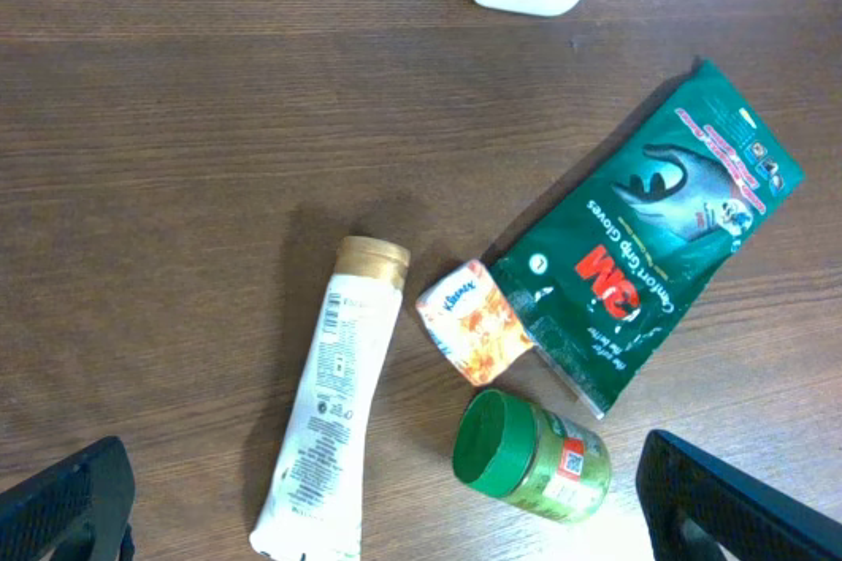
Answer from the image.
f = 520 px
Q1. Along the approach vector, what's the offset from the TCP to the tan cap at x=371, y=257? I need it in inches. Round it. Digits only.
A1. 9

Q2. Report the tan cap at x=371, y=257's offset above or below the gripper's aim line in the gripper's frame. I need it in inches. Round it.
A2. 2 down

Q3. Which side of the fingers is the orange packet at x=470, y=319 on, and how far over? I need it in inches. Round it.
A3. 2 to the right

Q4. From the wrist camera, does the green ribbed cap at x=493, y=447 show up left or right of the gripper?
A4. right

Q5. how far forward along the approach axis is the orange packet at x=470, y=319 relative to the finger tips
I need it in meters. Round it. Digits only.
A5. 0.24

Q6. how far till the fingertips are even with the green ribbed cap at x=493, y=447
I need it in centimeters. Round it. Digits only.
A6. 17

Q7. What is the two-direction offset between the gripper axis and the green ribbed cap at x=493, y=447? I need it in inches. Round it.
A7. 3 to the right, then 6 down

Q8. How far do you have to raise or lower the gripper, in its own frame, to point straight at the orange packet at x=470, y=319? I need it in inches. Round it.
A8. 4 down

